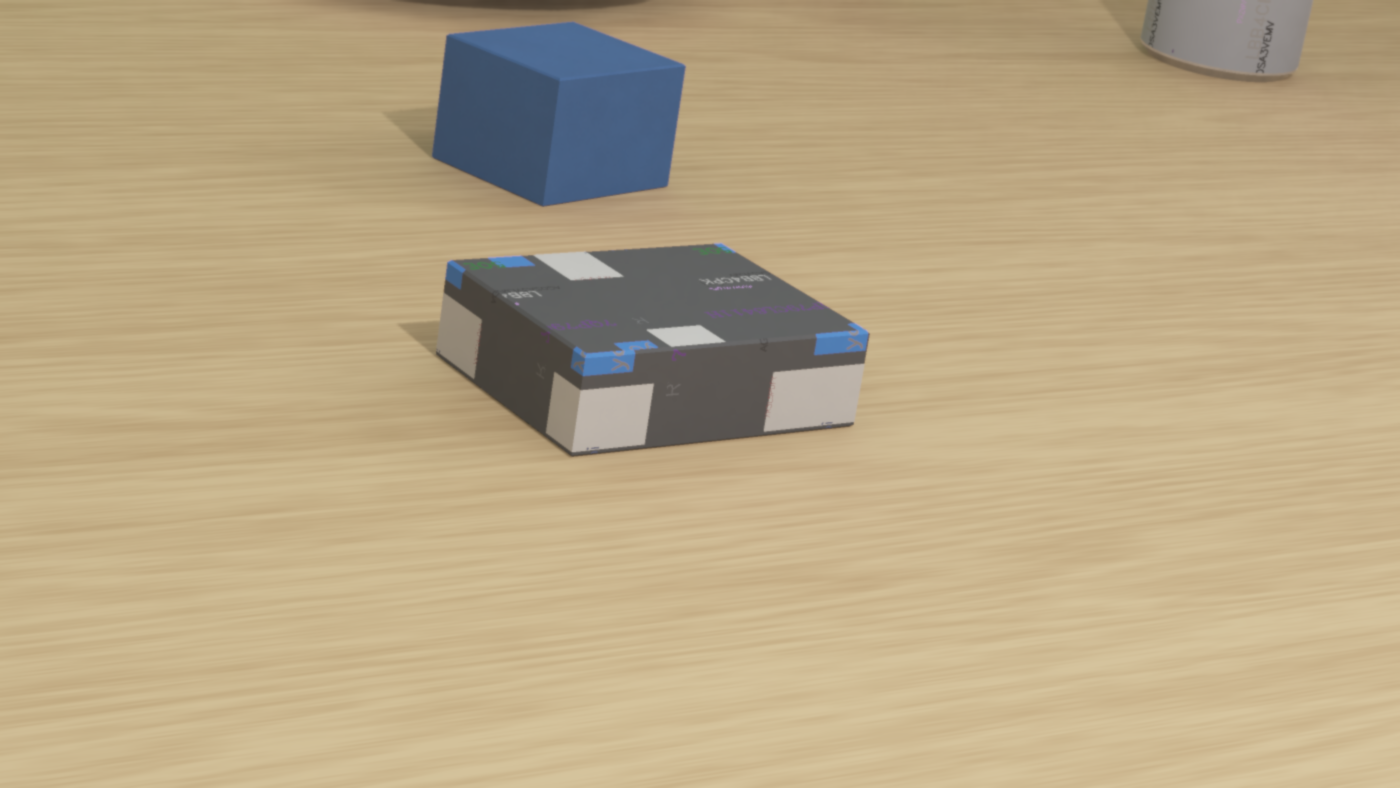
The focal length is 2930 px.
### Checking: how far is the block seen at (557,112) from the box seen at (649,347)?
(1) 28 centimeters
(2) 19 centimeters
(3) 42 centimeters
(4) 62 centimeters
2

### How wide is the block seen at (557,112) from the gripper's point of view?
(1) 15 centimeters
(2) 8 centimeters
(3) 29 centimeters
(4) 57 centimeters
2

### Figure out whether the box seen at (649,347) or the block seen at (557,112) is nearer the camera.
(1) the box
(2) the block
1

